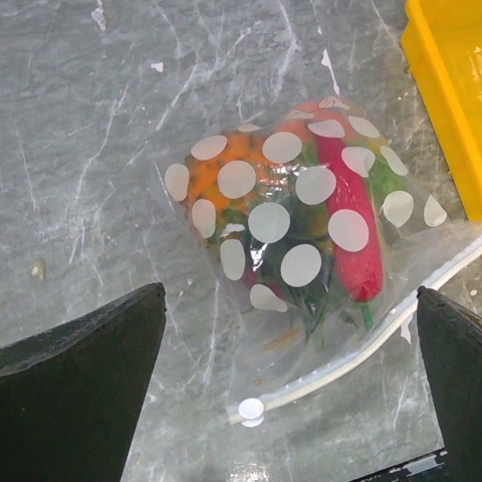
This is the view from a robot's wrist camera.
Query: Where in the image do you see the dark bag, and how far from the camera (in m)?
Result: not in frame
